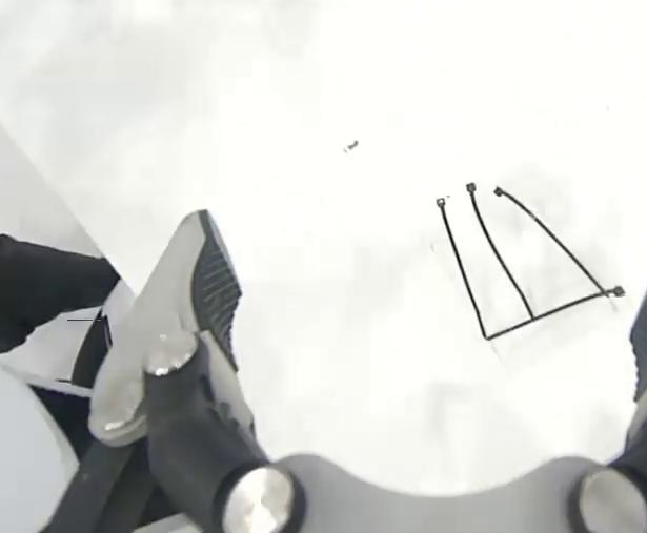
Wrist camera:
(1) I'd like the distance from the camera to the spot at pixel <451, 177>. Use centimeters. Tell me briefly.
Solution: Roughly 28.6 cm from the viewpoint.
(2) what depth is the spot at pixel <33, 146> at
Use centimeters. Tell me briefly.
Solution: Roughly 47.0 cm.
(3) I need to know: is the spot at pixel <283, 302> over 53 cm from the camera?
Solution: No
